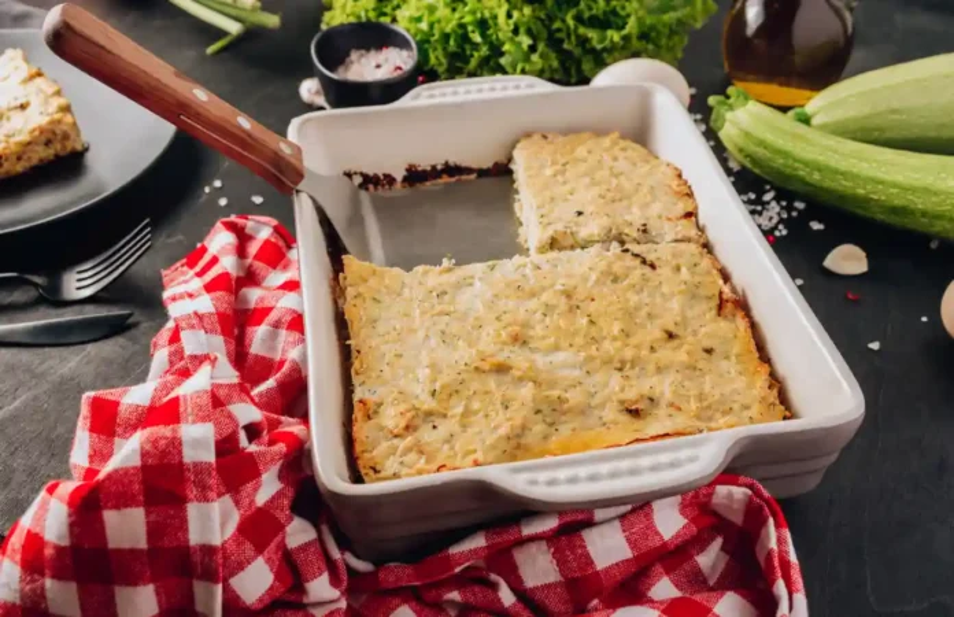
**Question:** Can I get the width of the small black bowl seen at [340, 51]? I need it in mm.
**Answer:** 66 mm

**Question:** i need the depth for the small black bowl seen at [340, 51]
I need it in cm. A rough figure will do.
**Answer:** 89 cm

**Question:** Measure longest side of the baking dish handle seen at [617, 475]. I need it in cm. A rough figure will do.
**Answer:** 9 cm

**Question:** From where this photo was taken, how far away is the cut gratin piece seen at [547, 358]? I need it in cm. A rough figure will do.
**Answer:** 66 cm

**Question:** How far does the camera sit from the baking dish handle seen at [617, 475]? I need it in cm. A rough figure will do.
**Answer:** 57 cm

